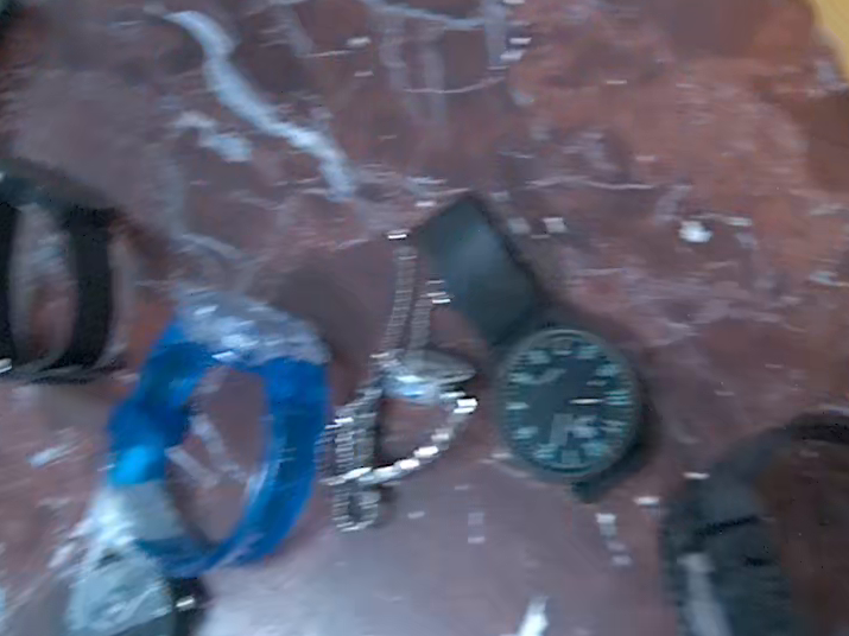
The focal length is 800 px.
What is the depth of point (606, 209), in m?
0.247
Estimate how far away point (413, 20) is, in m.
0.288
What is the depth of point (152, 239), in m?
0.289
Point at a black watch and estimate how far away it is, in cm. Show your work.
Position in the image: (568, 385)
Edge pixels: (424, 253), (630, 470)
Size in the image = sqrt((630 - 424)^2 + (470 - 253)^2) = 299 px
True size: about 7.9 cm
Distance from the camera = focal length * true size / size in the image = 800 * 7.9 / 299 = 21.1 cm
